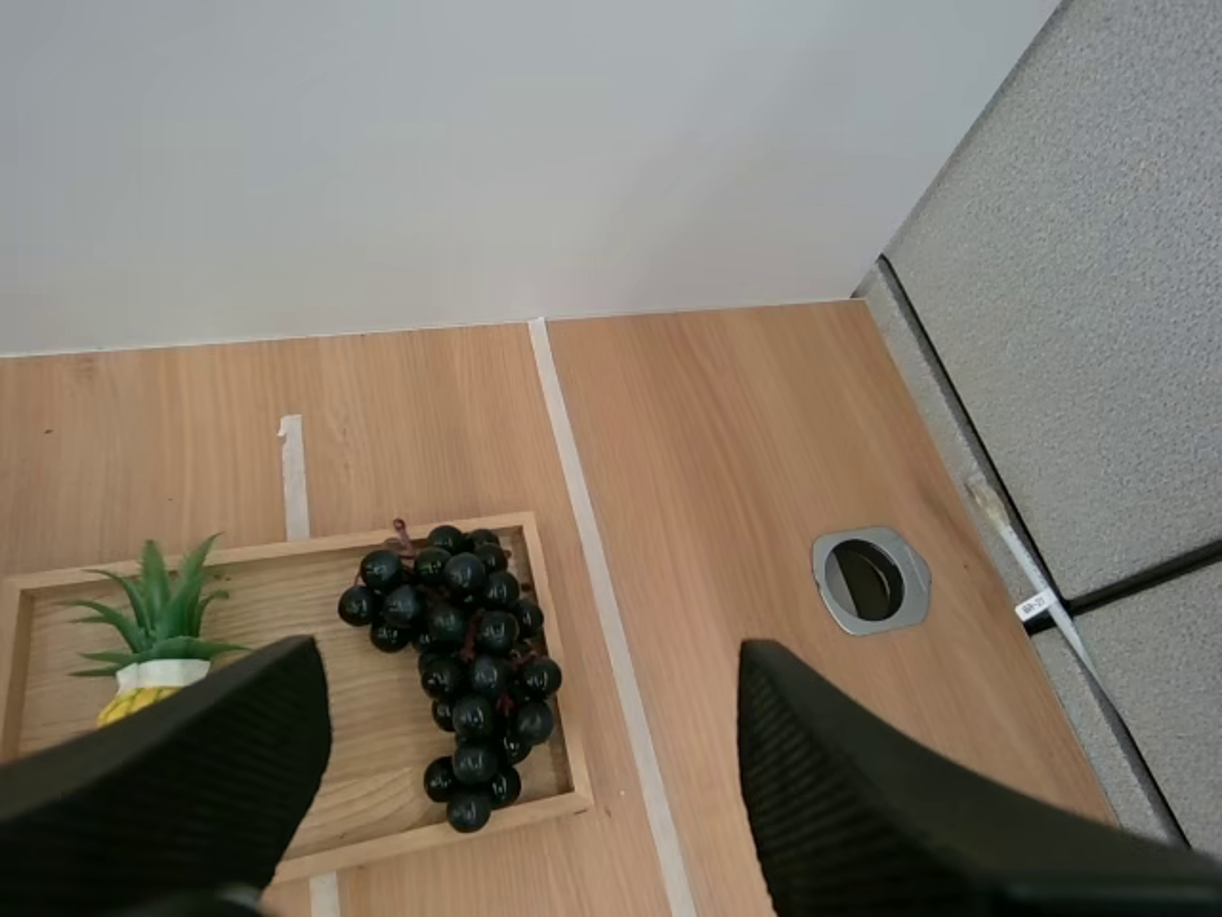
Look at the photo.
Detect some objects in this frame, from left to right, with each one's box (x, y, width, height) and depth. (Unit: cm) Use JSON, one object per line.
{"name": "wooden tray", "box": [0, 512, 592, 369], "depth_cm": 35.3}
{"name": "toy pineapple", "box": [65, 535, 177, 191], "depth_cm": 32.0}
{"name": "black grape bunch", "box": [338, 520, 223, 313], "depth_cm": 34.6}

